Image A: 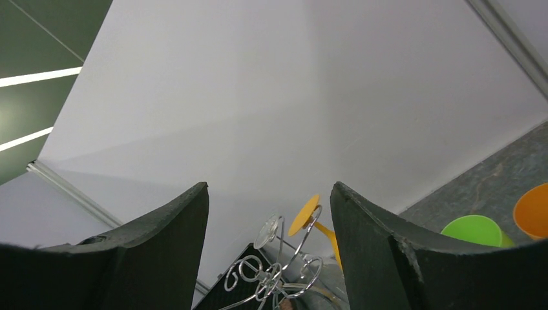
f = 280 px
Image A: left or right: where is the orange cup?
right
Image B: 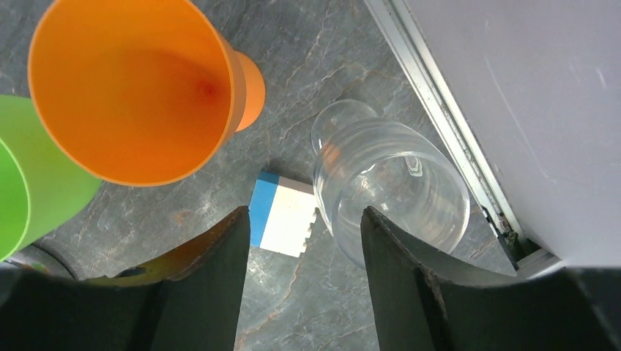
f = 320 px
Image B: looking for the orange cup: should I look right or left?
left
